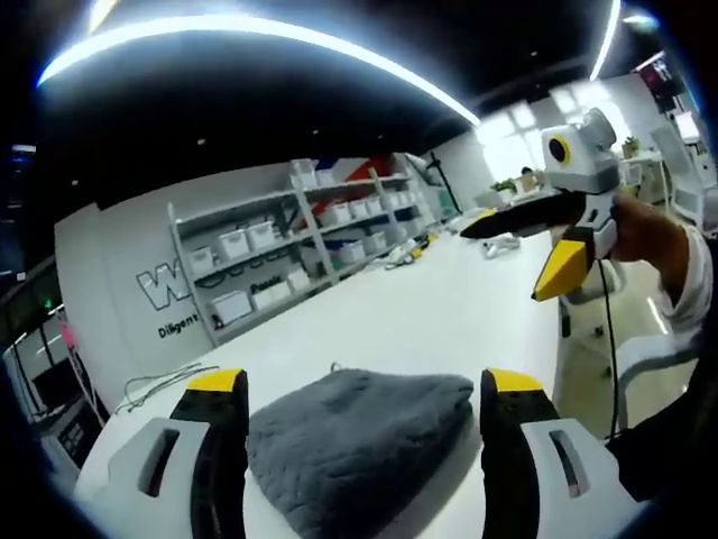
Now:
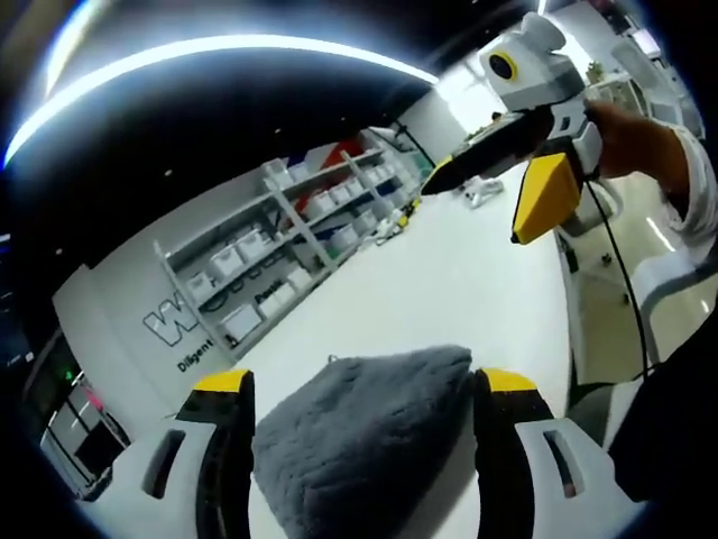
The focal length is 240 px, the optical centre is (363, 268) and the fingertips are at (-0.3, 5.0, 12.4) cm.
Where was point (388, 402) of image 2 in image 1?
[401, 413]
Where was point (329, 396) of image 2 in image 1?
[339, 400]
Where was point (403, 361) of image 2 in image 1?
[413, 380]
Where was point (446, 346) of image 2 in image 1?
[453, 375]
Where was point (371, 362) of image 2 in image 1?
[381, 376]
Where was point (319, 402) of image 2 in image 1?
[328, 403]
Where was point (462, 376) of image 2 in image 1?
[465, 402]
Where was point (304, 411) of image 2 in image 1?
[312, 408]
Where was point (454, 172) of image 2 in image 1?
[491, 225]
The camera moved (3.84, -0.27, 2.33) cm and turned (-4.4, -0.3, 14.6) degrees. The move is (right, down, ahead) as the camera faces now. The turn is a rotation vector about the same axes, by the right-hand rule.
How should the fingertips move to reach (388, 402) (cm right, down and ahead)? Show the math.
Same point in image 1: (401, 413)
Lens distortion: too large to triangulate
Depth: about 14.5 cm
Right of the camera: about 1.7 cm
Down from the camera: about 9.1 cm
From the fingertips = (right, down, depth) - fingertips = (1.7, 9.1, 14.5) - (-0.3, 5.0, 12.4) = (2.0, 4.1, 2.1) cm
Between the fingers? no
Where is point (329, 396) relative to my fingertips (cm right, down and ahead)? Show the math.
Same point in image 1: (339, 400)
Lens distortion: too large to triangulate
Depth: about 19.4 cm
Right of the camera: about -3.1 cm
Down from the camera: about 11.6 cm
From the fingertips = (right, down, depth) - fingertips = (-3.1, 11.6, 19.4) - (-0.3, 5.0, 12.4) = (-2.8, 6.6, 7.0) cm
Between the fingers? no
